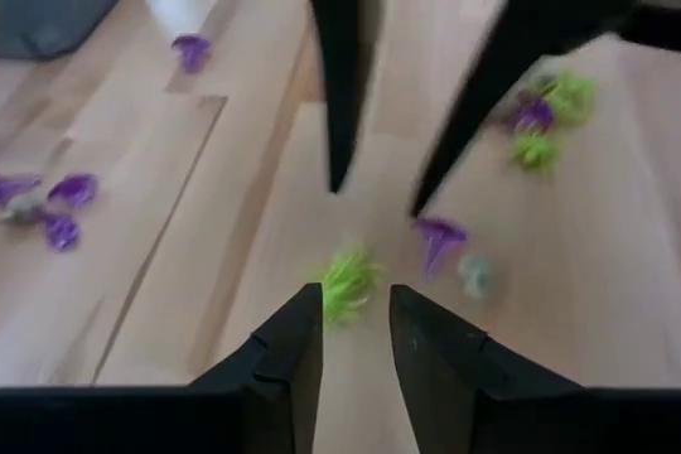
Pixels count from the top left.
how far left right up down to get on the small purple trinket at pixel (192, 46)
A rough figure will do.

left by 0.09 meters, up by 0.08 meters

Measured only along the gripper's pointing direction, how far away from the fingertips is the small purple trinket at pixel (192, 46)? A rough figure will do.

0.19 meters

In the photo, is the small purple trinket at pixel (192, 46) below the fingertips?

no

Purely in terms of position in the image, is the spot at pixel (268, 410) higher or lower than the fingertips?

lower

